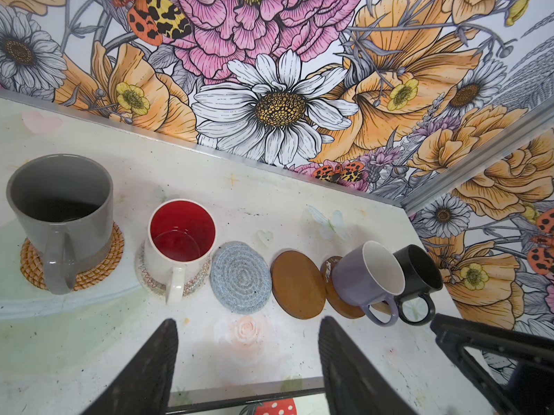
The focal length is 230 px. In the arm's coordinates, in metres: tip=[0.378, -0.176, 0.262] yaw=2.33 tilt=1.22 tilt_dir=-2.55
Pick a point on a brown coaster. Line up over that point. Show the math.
Brown coaster: pixel (336, 301)
Going straight down, the gripper lands at: (157, 390)
Error right in the picture ~ 0.281 m
Error up in the picture ~ 0.123 m
Picture right, in the arm's axes = (cos(yaw), sin(yaw)) = (cos(2.33), sin(2.33)) = (-0.688, 0.725)
Picture up, in the arm's axes = (-sin(yaw), cos(yaw)) = (-0.725, -0.688)
Move = error right * picture right + error up * picture up = 0.281 * (-0.688, 0.725) + 0.123 * (-0.725, -0.688) = (-0.283, 0.119) m
Goal = tip + move = (0.378, -0.176) + (-0.283, 0.119) = (0.095, -0.057) m
Length of the move = sqrt((-0.283)**2 + 0.119**2) = 0.307 m
Already lined up (within 0.02 m)? 0.307 >= 0.02, so no
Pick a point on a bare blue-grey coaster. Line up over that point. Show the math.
Bare blue-grey coaster: pixel (240, 274)
Going straight down, the gripper lands at: (157, 390)
Error right in the picture ~ 0.093 m
Error up in the picture ~ 0.139 m
Picture right, in the arm's axes = (cos(yaw), sin(yaw)) = (cos(2.33), sin(2.33)) = (-0.688, 0.725)
Picture up, in the arm's axes = (-sin(yaw), cos(yaw)) = (-0.725, -0.688)
Move = error right * picture right + error up * picture up = 0.093 * (-0.688, 0.725) + 0.139 * (-0.725, -0.688) = (-0.165, -0.028) m
Goal = tip + move = (0.378, -0.176) + (-0.165, -0.028) = (0.213, -0.204) m
Length of the move = sqrt((-0.165)**2 + (-0.028)**2) = 0.167 m
Already lined up (within 0.02 m)? 0.167 >= 0.02, so no
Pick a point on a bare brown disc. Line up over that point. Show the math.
Bare brown disc: pixel (298, 285)
Going straight down, the gripper lands at: (157, 390)
Error right in the picture ~ 0.200 m
Error up in the picture ~ 0.138 m
Picture right, in the arm's axes = (cos(yaw), sin(yaw)) = (cos(2.33), sin(2.33)) = (-0.688, 0.725)
Picture up, in the arm's axes = (-sin(yaw), cos(yaw)) = (-0.725, -0.688)
Move = error right * picture right + error up * picture up = 0.200 * (-0.688, 0.725) + 0.138 * (-0.725, -0.688) = (-0.238, 0.050) m
Goal = tip + move = (0.378, -0.176) + (-0.238, 0.050) = (0.140, -0.126) m
Length of the move = sqrt((-0.238)**2 + 0.050**2) = 0.243 m
Already lined up (within 0.02 m)? 0.243 >= 0.02, so no
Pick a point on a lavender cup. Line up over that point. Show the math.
Lavender cup: pixel (367, 276)
Going straight down, the gripper lands at: (157, 390)
Error right in the picture ~ 0.275 m
Error up in the picture ~ 0.132 m
Picture right, in the arm's axes = (cos(yaw), sin(yaw)) = (cos(2.33), sin(2.33)) = (-0.688, 0.725)
Picture up, in the arm's axes = (-sin(yaw), cos(yaw)) = (-0.725, -0.688)
Move = error right * picture right + error up * picture up = 0.275 * (-0.688, 0.725) + 0.132 * (-0.725, -0.688) = (-0.285, 0.109) m
Goal = tip + move = (0.378, -0.176) + (-0.285, 0.109) = (0.093, -0.067) m
Length of the move = sqrt((-0.285)**2 + 0.109**2) = 0.305 m
Already lined up (within 0.02 m)? 0.305 >= 0.02, so no
